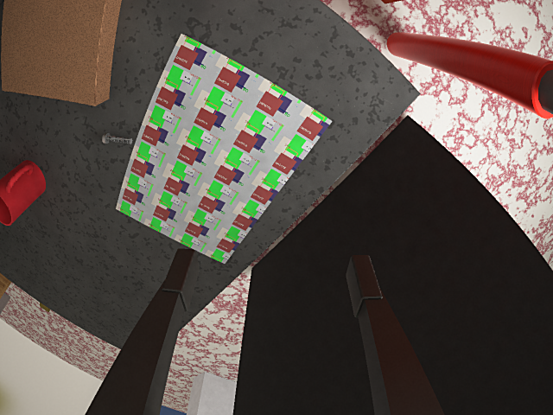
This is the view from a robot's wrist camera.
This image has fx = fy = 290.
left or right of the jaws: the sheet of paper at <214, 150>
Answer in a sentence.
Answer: The sheet of paper at <214, 150> is positioned to the gripper's left.
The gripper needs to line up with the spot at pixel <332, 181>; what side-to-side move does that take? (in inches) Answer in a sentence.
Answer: Measured left/right from the fingertips, the spot at pixel <332, 181> sits 2.9 in right.
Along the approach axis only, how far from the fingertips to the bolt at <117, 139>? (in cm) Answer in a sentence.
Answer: Along the tool axis, the bolt at <117, 139> sits beyond the tool tip by 24.6 cm.
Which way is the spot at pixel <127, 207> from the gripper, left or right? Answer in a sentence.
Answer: The spot at pixel <127, 207> lies to the gripper's left.
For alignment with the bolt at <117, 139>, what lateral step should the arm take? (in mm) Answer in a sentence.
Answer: The horizontal offset in the image from the tool tip to the bolt at <117, 139> is 220 mm left.
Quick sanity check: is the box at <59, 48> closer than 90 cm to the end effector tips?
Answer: Yes
